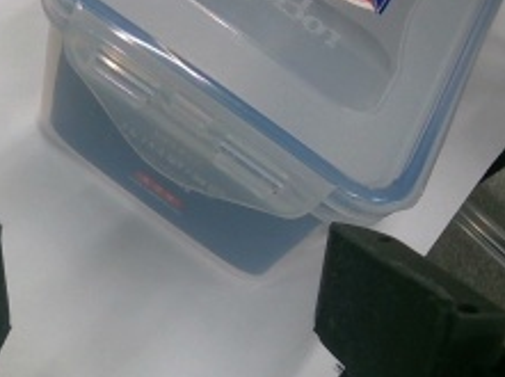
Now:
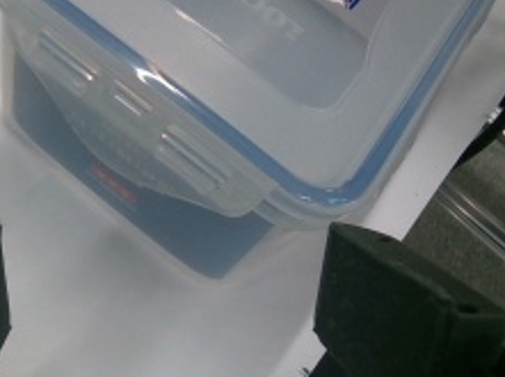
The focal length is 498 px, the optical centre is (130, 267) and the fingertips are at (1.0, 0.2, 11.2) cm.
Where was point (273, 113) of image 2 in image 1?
[323, 118]
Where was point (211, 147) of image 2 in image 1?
[268, 152]
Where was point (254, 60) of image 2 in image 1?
[304, 71]
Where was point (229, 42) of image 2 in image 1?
[281, 55]
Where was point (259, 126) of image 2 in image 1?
[312, 132]
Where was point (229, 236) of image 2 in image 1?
[272, 232]
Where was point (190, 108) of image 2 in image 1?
[248, 117]
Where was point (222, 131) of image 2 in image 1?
[278, 137]
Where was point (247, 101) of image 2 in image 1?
[298, 108]
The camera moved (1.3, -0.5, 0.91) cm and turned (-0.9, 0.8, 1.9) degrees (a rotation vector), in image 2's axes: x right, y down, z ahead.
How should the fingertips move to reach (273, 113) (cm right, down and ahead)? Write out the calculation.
Same point in image 1: (323, 118)
Lens distortion: small
With the camera's turn undone = (323, 118) rotated by (0.9, -0.8, -1.9) degrees = (311, 104)
Shift in x = 311 - 273 = 38 px
Pixels from centre = 311 - 130 = 181 px
Depth = (focal length · move right - pixels from centre · move ahead) / shift = (498 · 1.3 - 181 · 0.91) / 38 = (647.4 - 164.71) / 38 = 482.69 / 38 = 12.7 cm
Right of the camera = (x - centre x) · depth / focal length = (273 - 130) · 12.7 / 498 = 3.6 cm
Down from the camera = (y - centre y) · depth / focal length = (113 - 267) · 12.7 / 498 = -3.9 cm
From the fingertips = (right, down, depth) - fingertips = (3.6, -3.9, 12.7) - (1.0, 0.2, 11.2) = (2.6, -4.1, 1.5) cm
Between the fingers? no
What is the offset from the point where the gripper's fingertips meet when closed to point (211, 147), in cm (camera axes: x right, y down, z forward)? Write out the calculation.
Same point in image 1: (268, 152)
Lens distortion: small
With the camera's turn undone = (268, 152) rotated by (0.9, -0.8, -1.9) degrees = (257, 140)
Shift in x = 257 - 211 = 46 px
Pixels from centre = 257 - 130 = 127 px
Depth = (focal length · move right - pixels from centre · move ahead) / shift = (498 · 1.3 - 127 · 0.91) / 46 = (647.4 - 115.57) / 46 = 531.83 / 46 = 11.6 cm
Right of the camera = (x - centre x) · depth / focal length = (211 - 130) · 11.6 / 498 = 1.9 cm
Down from the camera = (y - centre y) · depth / focal length = (147 - 267) · 11.6 / 498 = -2.8 cm
From the fingertips = (right, down, depth) - fingertips = (1.9, -2.8, 11.6) - (1.0, 0.2, 11.2) = (0.9, -3.0, 0.4) cm
Between the fingers? no
